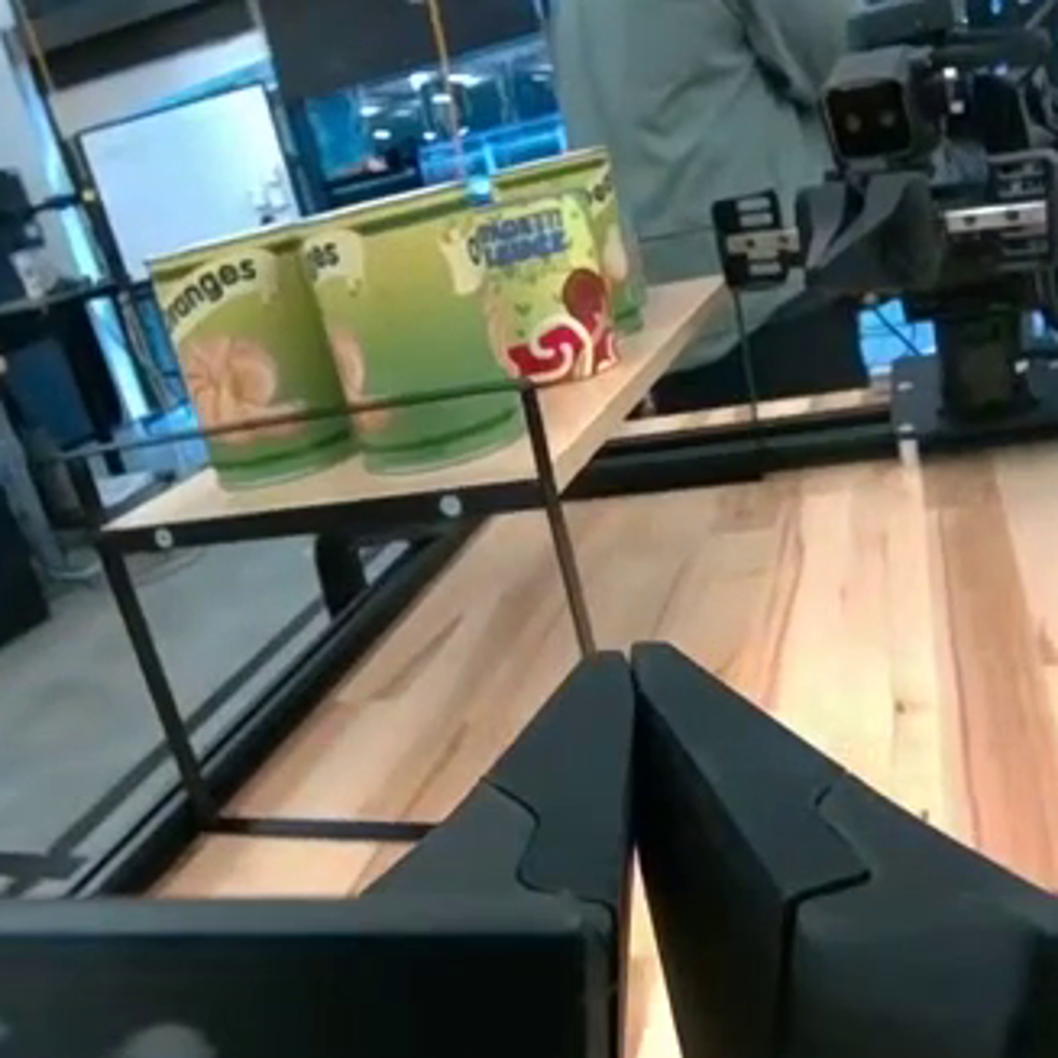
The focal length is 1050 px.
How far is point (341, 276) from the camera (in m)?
0.392
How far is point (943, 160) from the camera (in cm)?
56.5
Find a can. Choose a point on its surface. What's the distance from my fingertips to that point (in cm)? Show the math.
Where the fingertips would meet: pixel (622, 691), depth ≈ 11.0 cm
Can: pixel (231, 286), depth ≈ 41.5 cm
Forward = object depth - fingertip depth = 41.5 - 11.0 = 30.5 cm
Right of the fingertips ≈ -12.6 cm
Down from the fingertips ≈ -10.7 cm
Straight-line distance = √(forward² + right² + down²) = √(30.5² + (-12.6)² + (-10.7)²) = 34.7 cm
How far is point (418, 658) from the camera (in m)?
0.596
